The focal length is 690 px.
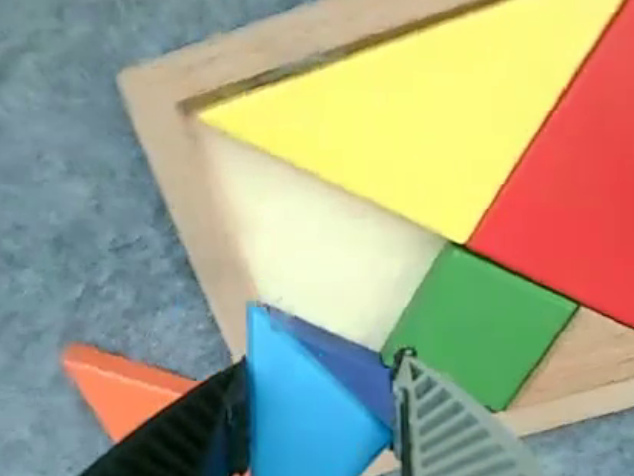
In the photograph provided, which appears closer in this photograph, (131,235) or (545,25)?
(545,25)

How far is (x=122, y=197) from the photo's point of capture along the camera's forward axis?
0.169 metres

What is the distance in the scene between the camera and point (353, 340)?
182 millimetres

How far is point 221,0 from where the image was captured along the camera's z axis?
0.154 meters

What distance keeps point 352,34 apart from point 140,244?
0.073m

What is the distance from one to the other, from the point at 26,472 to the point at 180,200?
102mm

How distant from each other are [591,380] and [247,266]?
0.093 meters

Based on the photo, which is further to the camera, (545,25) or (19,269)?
(19,269)

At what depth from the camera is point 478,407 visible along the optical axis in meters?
0.108

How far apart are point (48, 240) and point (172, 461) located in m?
0.092

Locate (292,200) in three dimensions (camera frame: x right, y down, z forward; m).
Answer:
(-0.006, -0.009, 0.168)

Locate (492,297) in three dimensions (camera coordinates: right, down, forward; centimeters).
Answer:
(4.2, 1.4, 16.9)

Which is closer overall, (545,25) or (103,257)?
(545,25)

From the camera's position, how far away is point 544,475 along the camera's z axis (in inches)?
3.61

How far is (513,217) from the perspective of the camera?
0.529ft

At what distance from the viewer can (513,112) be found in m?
0.153

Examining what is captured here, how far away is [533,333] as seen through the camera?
0.172m

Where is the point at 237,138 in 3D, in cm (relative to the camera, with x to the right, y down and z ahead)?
(-1.9, -2.3, 16.2)

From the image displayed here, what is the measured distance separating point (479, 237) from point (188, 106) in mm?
73

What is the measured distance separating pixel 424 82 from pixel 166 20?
0.058m

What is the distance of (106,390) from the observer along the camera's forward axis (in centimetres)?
17.9
